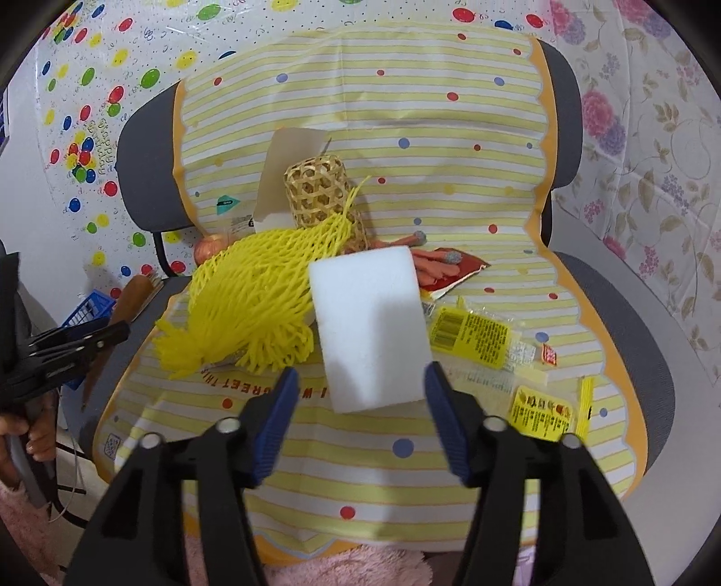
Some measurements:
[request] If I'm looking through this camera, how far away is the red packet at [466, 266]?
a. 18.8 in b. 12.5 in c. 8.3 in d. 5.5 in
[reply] b
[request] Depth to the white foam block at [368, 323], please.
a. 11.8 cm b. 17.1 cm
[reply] b
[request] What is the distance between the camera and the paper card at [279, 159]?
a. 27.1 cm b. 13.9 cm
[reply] a
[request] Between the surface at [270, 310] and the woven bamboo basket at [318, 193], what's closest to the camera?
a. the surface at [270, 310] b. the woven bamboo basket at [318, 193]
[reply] a
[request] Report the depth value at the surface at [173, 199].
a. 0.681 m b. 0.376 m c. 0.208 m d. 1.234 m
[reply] b
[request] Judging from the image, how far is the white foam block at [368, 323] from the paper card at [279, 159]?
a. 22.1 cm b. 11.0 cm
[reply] a
